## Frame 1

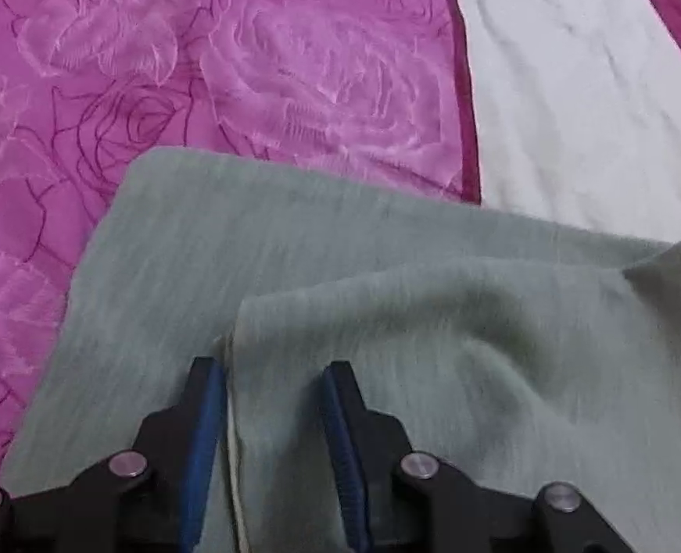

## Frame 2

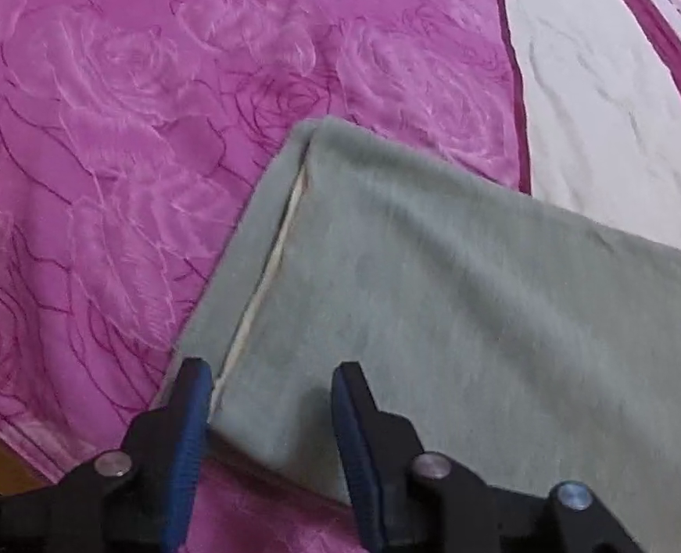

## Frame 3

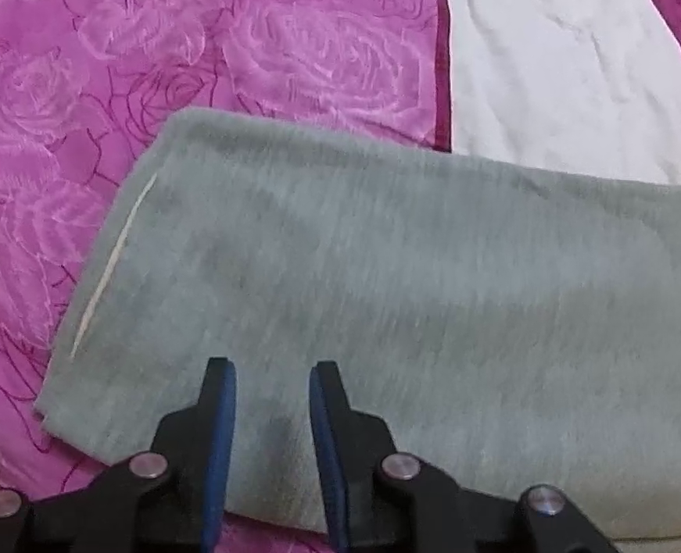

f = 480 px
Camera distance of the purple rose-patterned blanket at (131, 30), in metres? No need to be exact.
0.21 metres
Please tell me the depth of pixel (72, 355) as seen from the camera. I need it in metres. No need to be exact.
0.13 metres
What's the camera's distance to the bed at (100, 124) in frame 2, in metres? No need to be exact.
0.15 metres
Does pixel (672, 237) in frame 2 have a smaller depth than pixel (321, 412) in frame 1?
no
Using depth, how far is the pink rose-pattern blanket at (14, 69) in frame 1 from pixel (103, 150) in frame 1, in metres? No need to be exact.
0.06 metres
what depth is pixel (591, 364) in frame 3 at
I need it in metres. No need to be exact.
0.18 metres
